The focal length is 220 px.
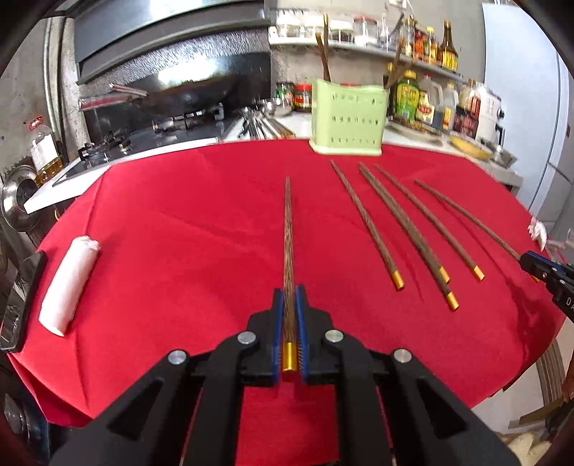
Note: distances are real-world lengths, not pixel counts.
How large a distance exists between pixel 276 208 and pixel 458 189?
0.328 metres

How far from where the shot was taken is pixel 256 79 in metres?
0.672

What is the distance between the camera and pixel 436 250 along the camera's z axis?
7.63 inches

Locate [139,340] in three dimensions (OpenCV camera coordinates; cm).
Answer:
(-11.2, 7.5, 12.8)

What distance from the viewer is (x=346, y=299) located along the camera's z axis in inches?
6.24

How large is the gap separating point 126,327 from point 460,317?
276 millimetres

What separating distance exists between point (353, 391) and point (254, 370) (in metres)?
0.033

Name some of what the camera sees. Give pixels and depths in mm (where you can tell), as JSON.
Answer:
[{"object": "white roll", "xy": [68, 283]}, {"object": "green holder", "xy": [348, 118], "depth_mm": 341}]

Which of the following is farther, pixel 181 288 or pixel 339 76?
pixel 339 76

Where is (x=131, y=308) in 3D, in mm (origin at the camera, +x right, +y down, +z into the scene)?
(-132, 57, 148)

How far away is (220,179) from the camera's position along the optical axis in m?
0.303

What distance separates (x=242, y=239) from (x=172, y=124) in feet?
1.940

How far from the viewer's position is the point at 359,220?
0.230m

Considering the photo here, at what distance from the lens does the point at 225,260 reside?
0.622 feet

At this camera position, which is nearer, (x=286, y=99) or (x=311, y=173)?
(x=311, y=173)

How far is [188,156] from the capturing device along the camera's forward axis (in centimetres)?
38.8

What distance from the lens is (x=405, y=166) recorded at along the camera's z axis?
352 mm

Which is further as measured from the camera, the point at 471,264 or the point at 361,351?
the point at 471,264
